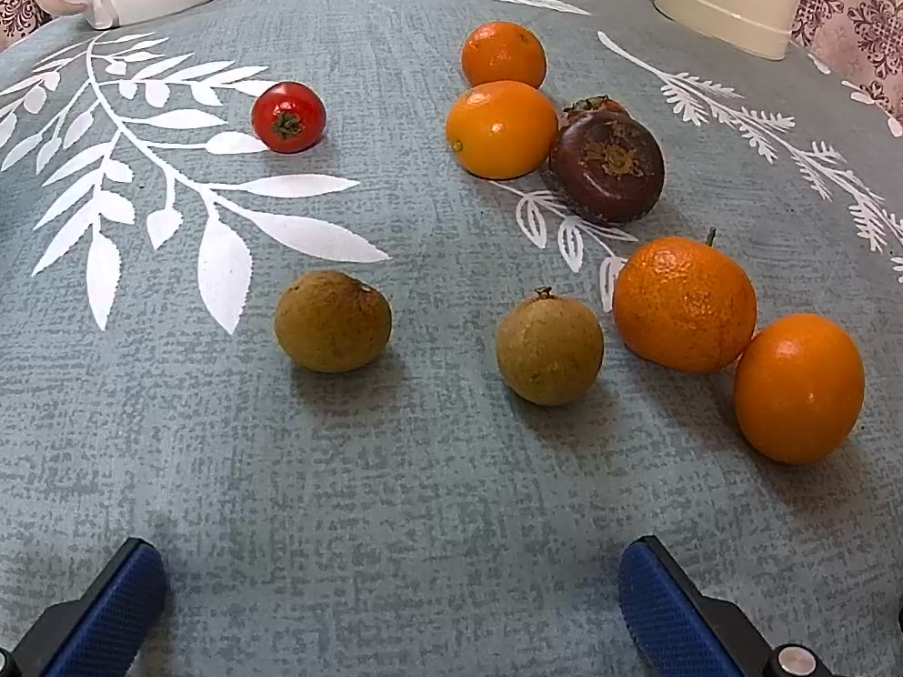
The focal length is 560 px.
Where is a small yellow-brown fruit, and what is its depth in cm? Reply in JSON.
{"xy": [335, 323], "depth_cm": 12.9}
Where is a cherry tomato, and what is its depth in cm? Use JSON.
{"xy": [289, 117], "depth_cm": 18.9}
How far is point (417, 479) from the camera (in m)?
0.122
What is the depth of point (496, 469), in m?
0.124
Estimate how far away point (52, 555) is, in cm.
11.0
